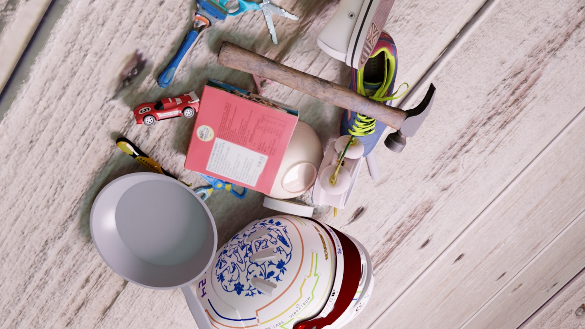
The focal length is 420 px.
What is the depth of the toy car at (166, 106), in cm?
59.6
